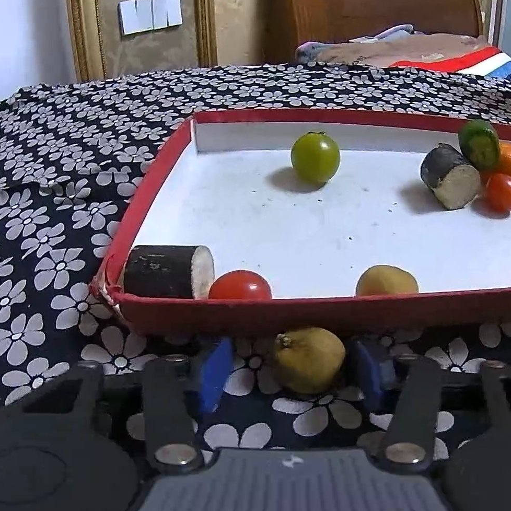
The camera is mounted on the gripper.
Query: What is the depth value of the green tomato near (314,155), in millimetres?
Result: Around 257 millimetres.
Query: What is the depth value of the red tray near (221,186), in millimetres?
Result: Around 269 millimetres.
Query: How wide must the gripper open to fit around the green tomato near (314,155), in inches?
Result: The green tomato near (314,155): about 1.3 inches.
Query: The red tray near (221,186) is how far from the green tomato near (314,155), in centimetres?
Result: Straight line: 6.8 centimetres.
